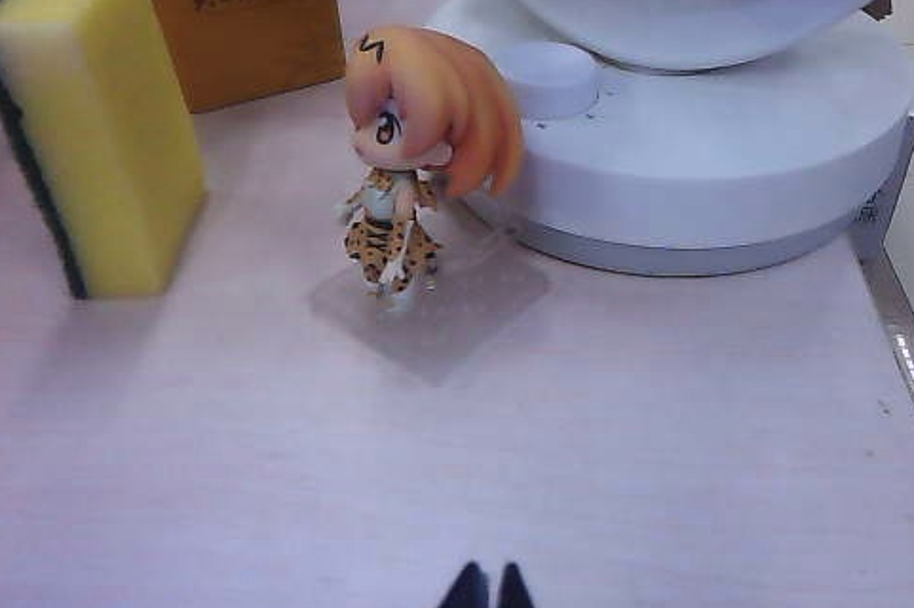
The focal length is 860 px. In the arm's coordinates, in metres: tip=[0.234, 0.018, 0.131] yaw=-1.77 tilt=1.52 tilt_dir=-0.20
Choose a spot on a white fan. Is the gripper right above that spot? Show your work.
White fan: at (711, 65)
Going straight down, the gripper lands: below the image
Gap right in the image ≈ 0.060 m
Gap up in the image ≈ 0.261 m
Image right, in the arm's axes = (cos(yaw), sin(yaw)) = (cos(-1.77), sin(-1.77)) = (-0.198, -0.980)
Image up, in the arm's axes = (-sin(yaw), cos(yaw)) = (0.980, -0.198)
Move = gap right * image right + gap up * image up = 0.060 * (-0.198, -0.980) + 0.261 * (0.980, -0.198) = (0.244, -0.110) m
Goal = tip + move = (0.234, 0.018) + (0.244, -0.110) = (0.478, -0.092) m
Distance to move = sqrt(0.244^2 + (-0.110)^2) = 0.268 m
Lined up (within 0.02 m)? 0.268 >= 0.02, so no
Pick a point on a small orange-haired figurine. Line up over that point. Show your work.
Small orange-haired figurine: at (417, 170)
Going straight down, the gripper lands: below the image
Gap right in the image ≈ -0.043 m
Gap up in the image ≈ 0.176 m
Image right, in the arm's axes = (cos(yaw), sin(yaw)) = (cos(-1.77), sin(-1.77)) = (-0.198, -0.980)
Image up, in the arm's axes = (-sin(yaw), cos(yaw)) = (0.980, -0.198)
Move = gap right * image right + gap up * image up = -0.043 * (-0.198, -0.980) + 0.176 * (0.980, -0.198) = (0.181, 0.007) m
Goal = tip + move = (0.234, 0.018) + (0.181, 0.007) = (0.415, 0.025) m
Distance to move = sqrt(0.181^2 + 0.007^2) = 0.181 m
Already lined up (within 0.02 m)? 0.181 >= 0.02, so no
